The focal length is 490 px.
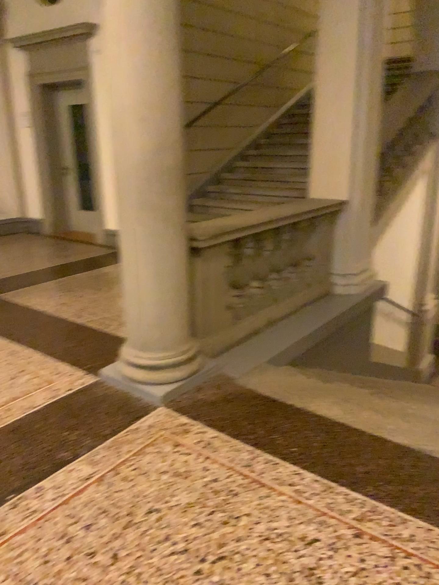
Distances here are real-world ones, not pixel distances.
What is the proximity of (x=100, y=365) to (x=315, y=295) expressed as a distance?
2.04 meters

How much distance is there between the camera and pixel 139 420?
2582 mm

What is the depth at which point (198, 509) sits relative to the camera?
197 centimetres

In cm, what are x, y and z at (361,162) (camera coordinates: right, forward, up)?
(129, 438, 112)

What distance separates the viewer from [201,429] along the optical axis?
2.51 m

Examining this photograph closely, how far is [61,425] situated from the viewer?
256cm

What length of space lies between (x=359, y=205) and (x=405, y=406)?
2362mm

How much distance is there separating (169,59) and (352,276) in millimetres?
2977

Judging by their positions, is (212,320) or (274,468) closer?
(274,468)

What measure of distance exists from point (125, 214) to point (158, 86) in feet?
2.23

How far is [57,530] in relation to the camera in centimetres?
188

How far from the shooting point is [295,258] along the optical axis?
13.2 feet

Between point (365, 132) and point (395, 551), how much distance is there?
3514 millimetres

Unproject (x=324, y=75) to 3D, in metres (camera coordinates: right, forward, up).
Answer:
(0.95, 4.36, 1.89)

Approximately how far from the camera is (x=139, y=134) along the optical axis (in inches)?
98.7

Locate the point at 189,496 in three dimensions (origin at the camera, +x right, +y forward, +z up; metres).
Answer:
(-0.12, 2.05, -0.88)

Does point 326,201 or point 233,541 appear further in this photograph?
point 326,201

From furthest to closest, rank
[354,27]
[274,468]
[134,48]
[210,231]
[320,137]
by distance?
[320,137], [354,27], [210,231], [134,48], [274,468]

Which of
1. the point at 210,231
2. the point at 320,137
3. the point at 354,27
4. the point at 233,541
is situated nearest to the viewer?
the point at 233,541

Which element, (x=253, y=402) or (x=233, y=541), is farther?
(x=253, y=402)

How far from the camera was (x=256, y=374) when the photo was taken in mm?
3059

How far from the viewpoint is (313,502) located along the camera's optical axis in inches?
78.7

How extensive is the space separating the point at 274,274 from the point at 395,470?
1.94m
